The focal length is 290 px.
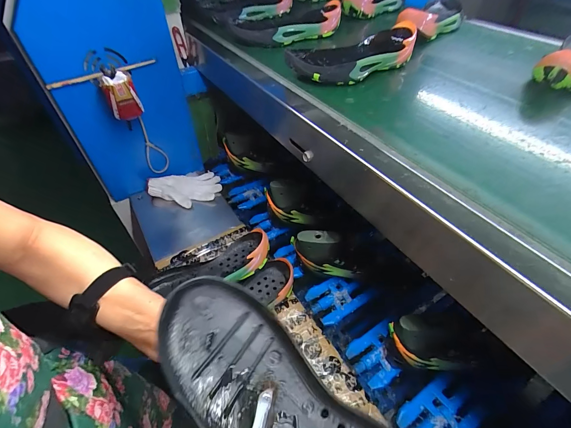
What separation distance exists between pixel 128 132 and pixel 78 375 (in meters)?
0.625

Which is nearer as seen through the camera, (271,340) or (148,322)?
(271,340)

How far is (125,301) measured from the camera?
1.085 feet

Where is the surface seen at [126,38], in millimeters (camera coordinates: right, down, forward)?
(-345, -381, 635)

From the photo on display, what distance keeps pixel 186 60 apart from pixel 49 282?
64.3 centimetres

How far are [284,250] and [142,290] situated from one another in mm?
464

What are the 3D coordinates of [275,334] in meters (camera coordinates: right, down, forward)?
(-0.009, 0.117, 0.282)

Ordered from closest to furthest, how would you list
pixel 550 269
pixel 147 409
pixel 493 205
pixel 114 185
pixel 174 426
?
pixel 550 269 → pixel 493 205 → pixel 147 409 → pixel 174 426 → pixel 114 185

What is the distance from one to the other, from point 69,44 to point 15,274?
21.82 inches

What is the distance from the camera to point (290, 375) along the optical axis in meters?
0.273

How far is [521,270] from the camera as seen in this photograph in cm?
24.4

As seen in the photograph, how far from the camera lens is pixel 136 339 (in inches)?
12.60

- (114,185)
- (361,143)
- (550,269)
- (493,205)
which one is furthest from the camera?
(114,185)

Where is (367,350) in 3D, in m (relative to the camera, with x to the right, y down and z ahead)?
(0.169, 0.282, 0.604)

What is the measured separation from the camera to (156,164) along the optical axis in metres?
0.844

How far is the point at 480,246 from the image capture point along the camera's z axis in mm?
261

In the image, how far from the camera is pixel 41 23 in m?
0.607

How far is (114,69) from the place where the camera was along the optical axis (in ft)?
2.130

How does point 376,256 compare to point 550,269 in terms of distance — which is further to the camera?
point 376,256

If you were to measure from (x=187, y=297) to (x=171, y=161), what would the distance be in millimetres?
707

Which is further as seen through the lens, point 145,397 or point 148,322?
point 145,397

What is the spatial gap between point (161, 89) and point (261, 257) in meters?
0.490

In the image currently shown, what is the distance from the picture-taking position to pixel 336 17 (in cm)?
67.2
